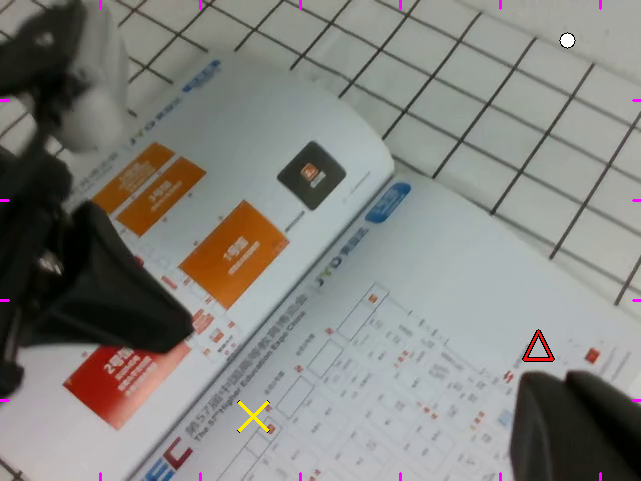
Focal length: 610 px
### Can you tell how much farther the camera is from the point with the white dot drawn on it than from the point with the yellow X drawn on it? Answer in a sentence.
The point with the white dot drawn on it is farther by 10.2 cm.

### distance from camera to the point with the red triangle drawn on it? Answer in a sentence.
It's about 37.2 cm away.

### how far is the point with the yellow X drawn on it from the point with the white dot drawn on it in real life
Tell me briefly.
Around 36.0 cm, point to point.

